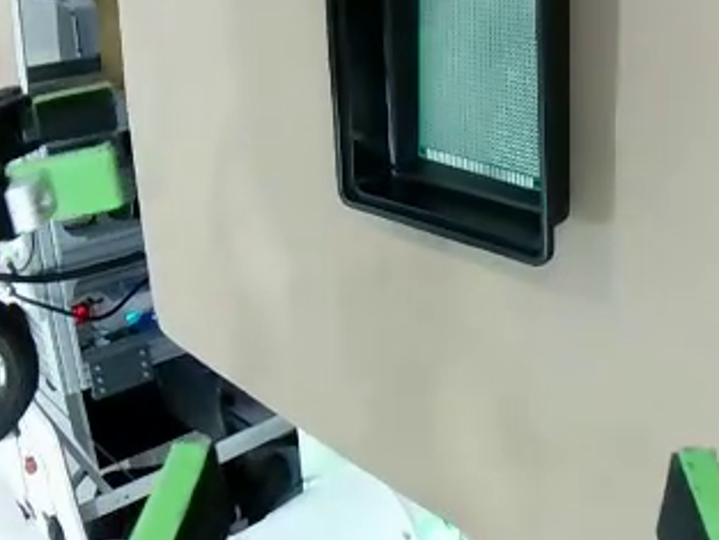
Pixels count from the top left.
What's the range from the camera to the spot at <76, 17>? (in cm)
about 258.7 centimetres

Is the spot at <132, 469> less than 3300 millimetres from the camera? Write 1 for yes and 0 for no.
1

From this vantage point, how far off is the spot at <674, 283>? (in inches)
about 12.4 inches

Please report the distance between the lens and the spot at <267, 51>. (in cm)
about 49.1 centimetres

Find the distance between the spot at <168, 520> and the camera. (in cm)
about 11.9 centimetres

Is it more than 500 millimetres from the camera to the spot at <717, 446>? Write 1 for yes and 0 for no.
0

